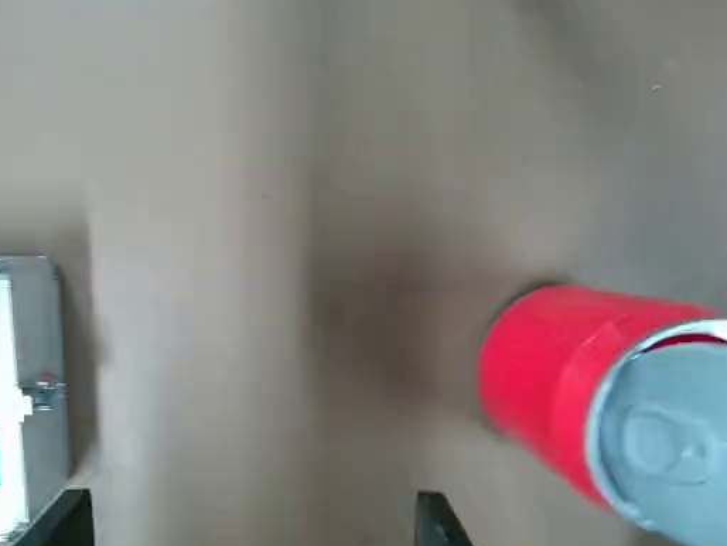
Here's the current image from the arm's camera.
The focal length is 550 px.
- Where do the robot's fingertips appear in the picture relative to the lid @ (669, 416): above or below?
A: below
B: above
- A
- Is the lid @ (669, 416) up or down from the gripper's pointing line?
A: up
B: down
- B
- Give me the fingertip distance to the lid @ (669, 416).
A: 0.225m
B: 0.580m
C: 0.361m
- C
